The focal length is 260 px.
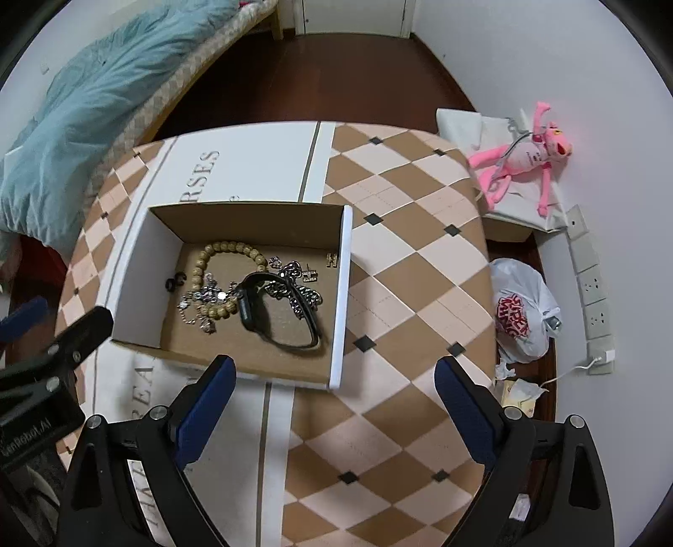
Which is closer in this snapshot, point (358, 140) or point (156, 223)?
point (156, 223)

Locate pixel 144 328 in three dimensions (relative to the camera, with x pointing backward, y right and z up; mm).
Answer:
(-187, -171, -38)

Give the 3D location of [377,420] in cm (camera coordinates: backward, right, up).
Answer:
(-19.3, 3.6, -11.2)

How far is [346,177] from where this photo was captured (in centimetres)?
26.7

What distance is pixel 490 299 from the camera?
223 mm

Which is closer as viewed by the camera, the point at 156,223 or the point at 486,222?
the point at 156,223

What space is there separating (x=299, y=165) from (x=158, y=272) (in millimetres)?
191

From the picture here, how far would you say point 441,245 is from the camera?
0.241 metres

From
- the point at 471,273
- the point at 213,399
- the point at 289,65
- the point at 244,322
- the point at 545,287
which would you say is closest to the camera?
the point at 213,399

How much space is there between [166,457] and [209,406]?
0.105ft

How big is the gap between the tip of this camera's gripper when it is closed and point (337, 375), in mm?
16

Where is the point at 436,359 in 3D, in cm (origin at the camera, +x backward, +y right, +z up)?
(-20.8, 8.9, -6.4)

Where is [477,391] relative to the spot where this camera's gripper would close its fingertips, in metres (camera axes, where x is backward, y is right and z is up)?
(0.052, 0.050, -0.001)

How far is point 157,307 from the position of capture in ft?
0.681

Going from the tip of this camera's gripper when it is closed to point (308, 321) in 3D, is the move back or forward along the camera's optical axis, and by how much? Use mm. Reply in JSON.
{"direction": "forward", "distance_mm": 61}

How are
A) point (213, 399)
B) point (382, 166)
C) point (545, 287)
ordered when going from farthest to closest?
point (545, 287)
point (382, 166)
point (213, 399)

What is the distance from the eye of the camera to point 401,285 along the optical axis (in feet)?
0.752

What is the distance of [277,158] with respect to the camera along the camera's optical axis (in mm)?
279

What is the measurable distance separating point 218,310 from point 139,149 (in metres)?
0.360

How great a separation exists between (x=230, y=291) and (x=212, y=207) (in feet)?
0.262

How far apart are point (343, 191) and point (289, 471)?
0.905 feet

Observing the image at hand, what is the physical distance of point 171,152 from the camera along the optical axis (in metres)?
0.294

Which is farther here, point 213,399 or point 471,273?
point 471,273

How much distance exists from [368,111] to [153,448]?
1234 millimetres

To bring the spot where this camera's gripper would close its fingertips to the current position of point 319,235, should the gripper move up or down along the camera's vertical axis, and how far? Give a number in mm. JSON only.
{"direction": "up", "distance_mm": 79}

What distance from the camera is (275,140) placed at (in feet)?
0.950

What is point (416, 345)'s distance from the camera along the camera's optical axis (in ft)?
0.696
